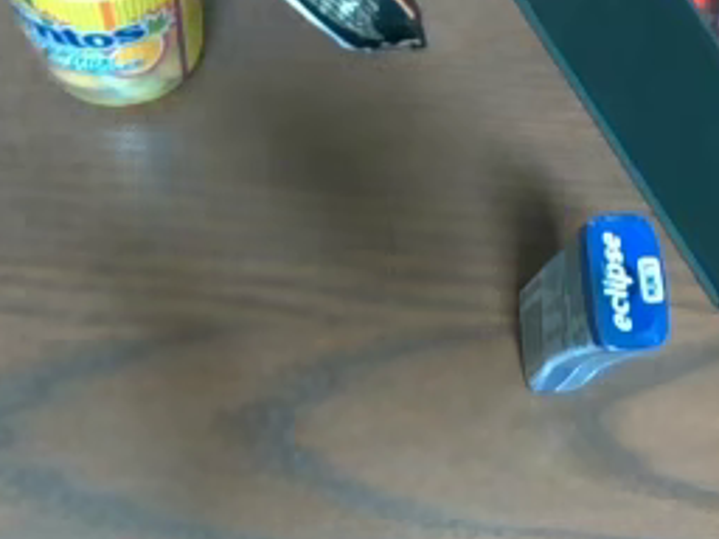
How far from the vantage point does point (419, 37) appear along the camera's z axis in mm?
345

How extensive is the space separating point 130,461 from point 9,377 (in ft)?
0.150

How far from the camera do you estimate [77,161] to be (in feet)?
1.058

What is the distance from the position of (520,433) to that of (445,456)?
0.093ft

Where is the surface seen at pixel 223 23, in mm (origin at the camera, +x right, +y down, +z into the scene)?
(-48, -89, 344)

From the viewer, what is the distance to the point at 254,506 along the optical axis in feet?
0.973

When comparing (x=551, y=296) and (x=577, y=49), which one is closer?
(x=551, y=296)

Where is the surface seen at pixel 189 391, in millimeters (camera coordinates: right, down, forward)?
(-54, 40, 305)

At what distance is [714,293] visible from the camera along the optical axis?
1.093 ft

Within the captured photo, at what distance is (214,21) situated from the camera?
344 millimetres

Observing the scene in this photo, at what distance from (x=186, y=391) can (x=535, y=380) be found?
0.116m

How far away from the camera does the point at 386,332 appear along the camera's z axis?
1.041ft

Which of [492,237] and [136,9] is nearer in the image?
[136,9]

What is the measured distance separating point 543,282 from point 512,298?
0.035m

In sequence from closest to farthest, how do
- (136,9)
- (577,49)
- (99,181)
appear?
(136,9), (99,181), (577,49)

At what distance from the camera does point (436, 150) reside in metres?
0.339

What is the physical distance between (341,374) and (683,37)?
0.158 meters

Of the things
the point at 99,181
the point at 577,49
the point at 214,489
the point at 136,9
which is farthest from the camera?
the point at 577,49

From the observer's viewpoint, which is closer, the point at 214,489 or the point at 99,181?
the point at 214,489

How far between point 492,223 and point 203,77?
0.115m

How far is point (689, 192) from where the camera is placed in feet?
1.052

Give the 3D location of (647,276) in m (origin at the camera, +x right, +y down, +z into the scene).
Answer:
(0.082, 0.002, 0.251)

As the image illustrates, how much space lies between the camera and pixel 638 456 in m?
0.314
